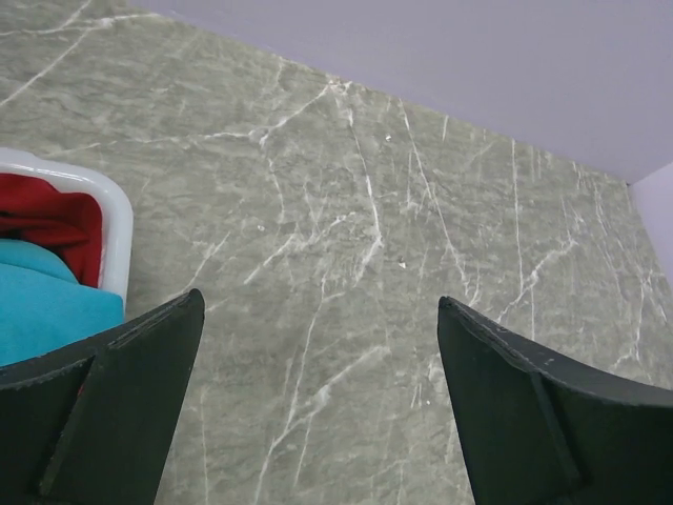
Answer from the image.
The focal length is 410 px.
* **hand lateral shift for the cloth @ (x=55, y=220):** 6.9 in to the left
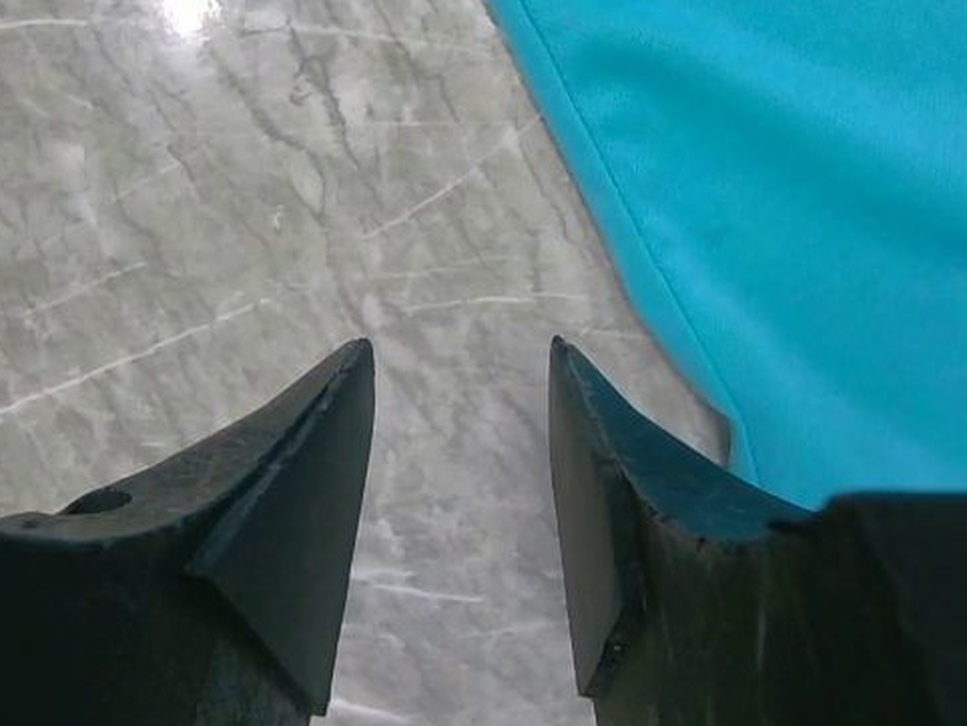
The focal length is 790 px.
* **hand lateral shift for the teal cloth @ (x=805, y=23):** 3.5 in to the right
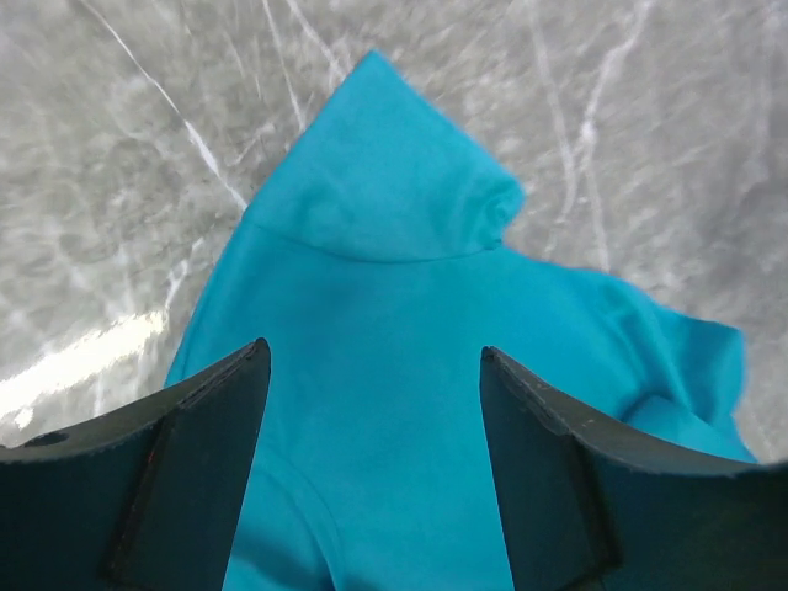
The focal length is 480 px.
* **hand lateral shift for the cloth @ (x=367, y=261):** 0.4 in to the left
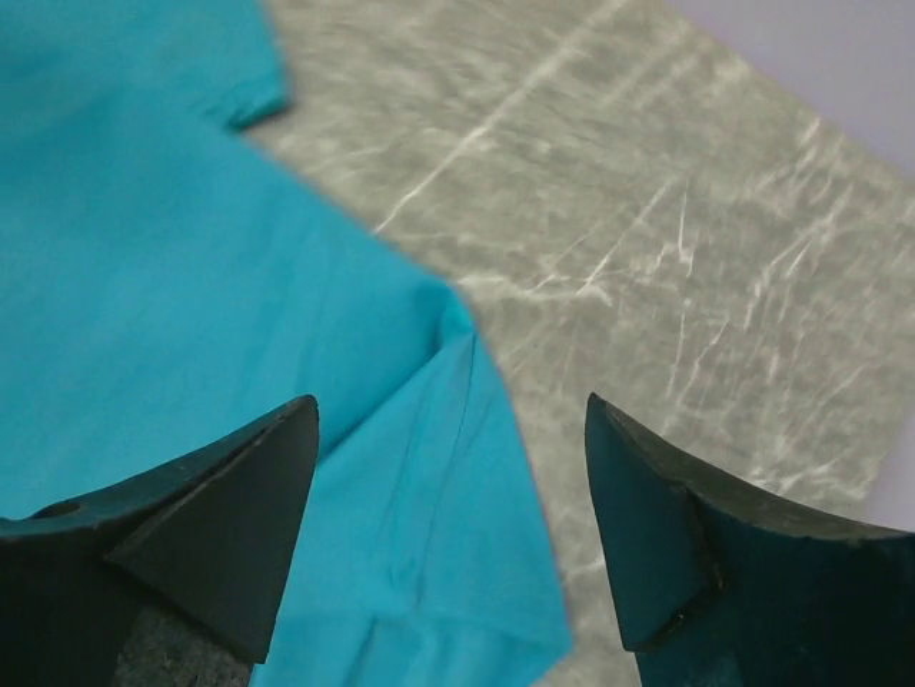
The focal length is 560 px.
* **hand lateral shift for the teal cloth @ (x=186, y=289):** 6.2 in to the left
